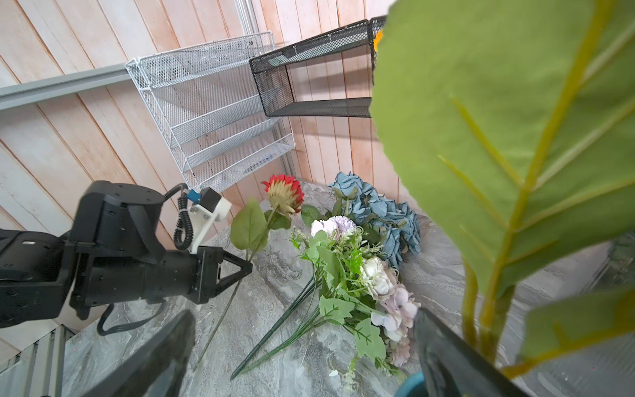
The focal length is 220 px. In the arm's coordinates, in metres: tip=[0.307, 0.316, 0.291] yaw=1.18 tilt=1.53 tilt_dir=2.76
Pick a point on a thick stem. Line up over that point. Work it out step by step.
Thick stem: pixel (490, 336)
Where the gripper would land: below the picture
Error right in the picture ≈ 0.078 m
Error up in the picture ≈ -0.005 m, after correcting for the viewing angle (in raw pixels, the point is above the landing spot)
Picture right, in the arm's axes = (cos(yaw), sin(yaw)) = (cos(1.18), sin(1.18)) = (0.381, 0.925)
Picture up, in the arm's axes = (-sin(yaw), cos(yaw)) = (-0.925, 0.381)
Move = error right × picture right + error up × picture up = 0.078 × (0.381, 0.925) + (-0.005) × (-0.925, 0.381) = (0.034, 0.070) m
Target = tip + move = (0.307, 0.316) + (0.034, 0.070) = (0.341, 0.386) m
Length of the move = √(0.034² + 0.070²) = 0.078 m
Lined up before moving (within 0.02 m)? 0.078 ≥ 0.02, so no
